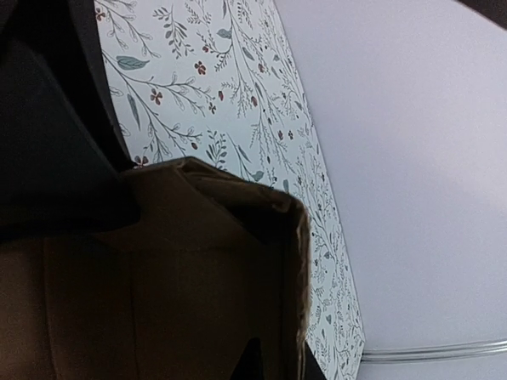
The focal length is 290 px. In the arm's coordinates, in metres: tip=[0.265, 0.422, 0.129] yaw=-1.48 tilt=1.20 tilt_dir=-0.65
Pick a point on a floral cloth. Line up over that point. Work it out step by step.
Floral cloth: pixel (207, 87)
Going straight down, the gripper lands at: (134, 328)
Offset right in the image ~ 0.073 m
Offset up in the image ~ 0.224 m
Image right, in the arm's axes = (cos(yaw), sin(yaw)) = (cos(-1.48), sin(-1.48)) = (0.091, -0.996)
Image up, in the arm's axes = (-sin(yaw), cos(yaw)) = (0.996, 0.091)
Move = offset right * image right + offset up * image up = 0.073 * (0.091, -0.996) + 0.224 * (0.996, 0.091) = (0.230, -0.052) m
Target = tip + move = (0.265, 0.422) + (0.230, -0.052) = (0.495, 0.370) m
Distance to move = sqrt(0.230**2 + (-0.052)**2) = 0.236 m
Lined up to begin with (within 0.02 m)? 0.236 >= 0.02, so no
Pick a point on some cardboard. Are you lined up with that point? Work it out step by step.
Cardboard: pixel (139, 314)
Going straight down, the gripper lands at: (134, 328)
Offset right in the image ~ 0.002 m
Offset up in the image ~ 0.008 m
Image right, in the arm's axes = (cos(yaw), sin(yaw)) = (cos(-1.48), sin(-1.48)) = (0.091, -0.996)
Image up, in the arm's axes = (-sin(yaw), cos(yaw)) = (0.996, 0.091)
Move = offset right * image right + offset up * image up = 0.002 * (0.091, -0.996) + 0.008 * (0.996, 0.091) = (0.008, -0.001) m
Target = tip + move = (0.265, 0.422) + (0.008, -0.001) = (0.273, 0.421) m
Distance to move = sqrt(0.008**2 + (-0.001)**2) = 0.008 m
Lined up (within 0.02 m)? 0.008 < 0.02, so yes
